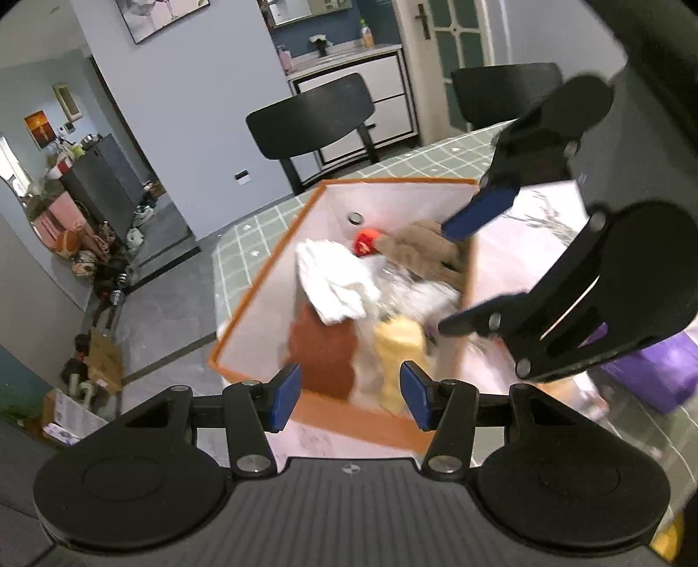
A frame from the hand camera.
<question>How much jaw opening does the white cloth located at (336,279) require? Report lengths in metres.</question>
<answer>0.076</answer>
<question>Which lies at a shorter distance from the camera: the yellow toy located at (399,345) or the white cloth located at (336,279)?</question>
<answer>yellow toy</answer>
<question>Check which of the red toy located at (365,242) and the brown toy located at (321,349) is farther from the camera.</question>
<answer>red toy</answer>
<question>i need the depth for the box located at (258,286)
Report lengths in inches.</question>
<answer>12.8</answer>
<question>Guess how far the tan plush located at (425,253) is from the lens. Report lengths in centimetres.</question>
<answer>32.4</answer>
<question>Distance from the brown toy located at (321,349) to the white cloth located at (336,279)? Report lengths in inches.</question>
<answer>3.0</answer>
